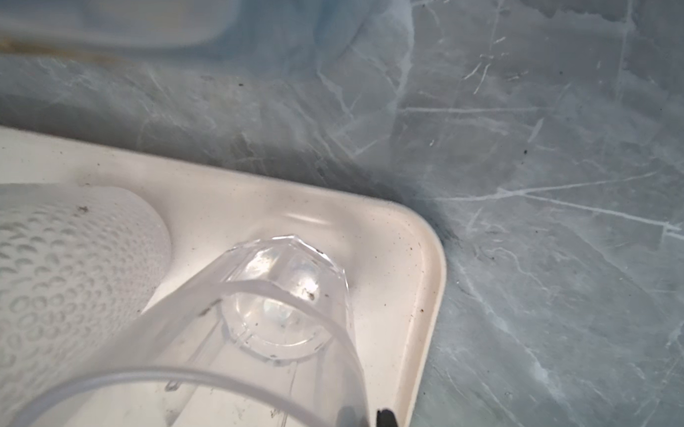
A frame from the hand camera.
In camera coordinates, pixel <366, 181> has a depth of 16.2 centimeters.
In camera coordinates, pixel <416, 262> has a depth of 16.6 centimeters.
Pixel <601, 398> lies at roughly 18.0 centimeters from the camera.
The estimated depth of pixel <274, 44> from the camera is 15.2 centimeters.
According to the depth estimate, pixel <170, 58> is 15.7 centimeters from the camera.
